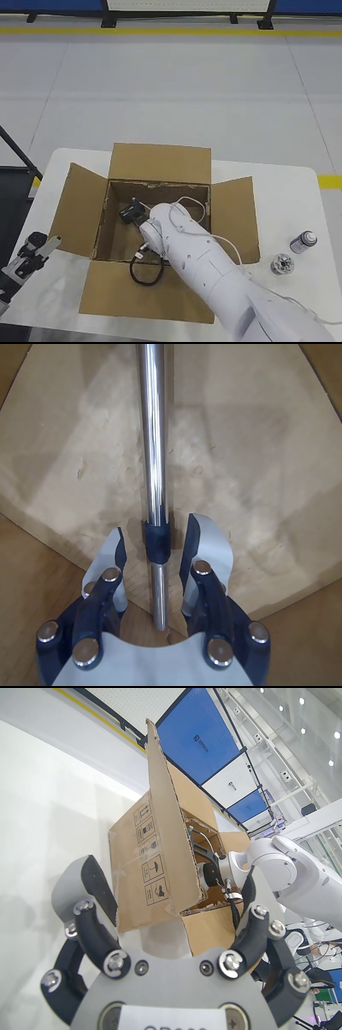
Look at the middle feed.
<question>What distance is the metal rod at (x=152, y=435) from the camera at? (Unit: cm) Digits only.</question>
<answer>10.4</answer>
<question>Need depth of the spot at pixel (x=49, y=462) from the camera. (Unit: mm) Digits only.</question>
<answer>138</answer>
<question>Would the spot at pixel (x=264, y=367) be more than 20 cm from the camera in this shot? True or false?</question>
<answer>false</answer>
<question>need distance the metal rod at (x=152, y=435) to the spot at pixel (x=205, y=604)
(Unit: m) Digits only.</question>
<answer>0.092</answer>
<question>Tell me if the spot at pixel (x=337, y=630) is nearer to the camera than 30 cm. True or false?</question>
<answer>true</answer>
